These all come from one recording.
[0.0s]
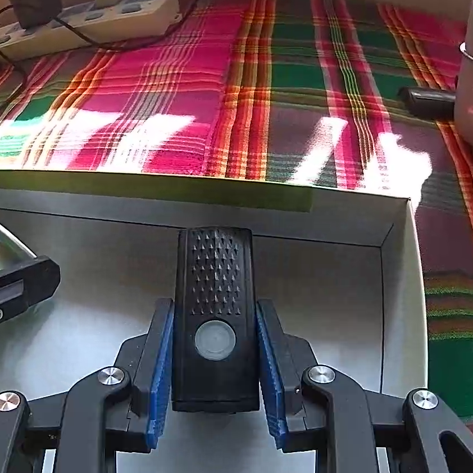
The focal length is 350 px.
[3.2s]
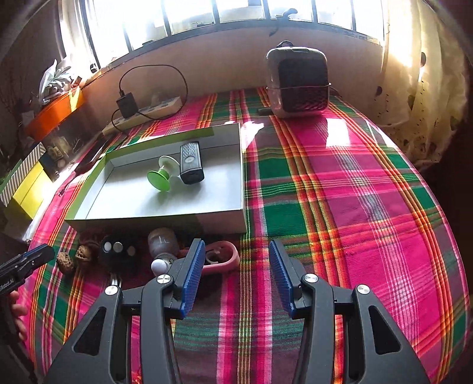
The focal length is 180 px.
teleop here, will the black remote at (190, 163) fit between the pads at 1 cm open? no
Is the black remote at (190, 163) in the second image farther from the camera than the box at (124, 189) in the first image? yes
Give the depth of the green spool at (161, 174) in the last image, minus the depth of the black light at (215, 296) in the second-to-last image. 8.9 cm
